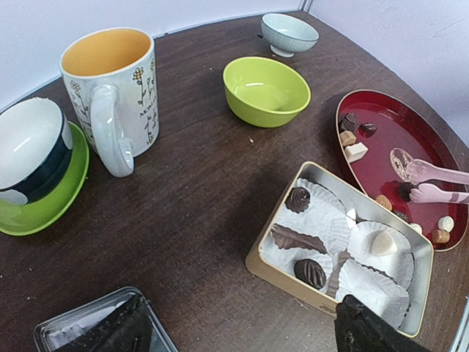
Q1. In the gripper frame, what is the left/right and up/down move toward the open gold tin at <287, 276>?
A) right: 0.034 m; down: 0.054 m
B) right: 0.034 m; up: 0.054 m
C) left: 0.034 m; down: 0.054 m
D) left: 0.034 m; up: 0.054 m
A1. A

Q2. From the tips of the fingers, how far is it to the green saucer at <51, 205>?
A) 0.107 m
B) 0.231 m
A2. B

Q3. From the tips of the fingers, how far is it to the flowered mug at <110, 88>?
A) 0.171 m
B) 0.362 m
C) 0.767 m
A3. A

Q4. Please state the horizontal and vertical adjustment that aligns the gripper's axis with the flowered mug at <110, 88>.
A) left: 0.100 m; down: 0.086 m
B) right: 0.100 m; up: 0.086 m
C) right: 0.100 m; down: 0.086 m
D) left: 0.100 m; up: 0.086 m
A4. D

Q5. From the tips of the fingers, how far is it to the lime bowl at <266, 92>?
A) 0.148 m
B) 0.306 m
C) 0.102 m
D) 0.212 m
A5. B

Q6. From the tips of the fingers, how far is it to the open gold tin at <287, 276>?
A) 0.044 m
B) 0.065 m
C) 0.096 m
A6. C

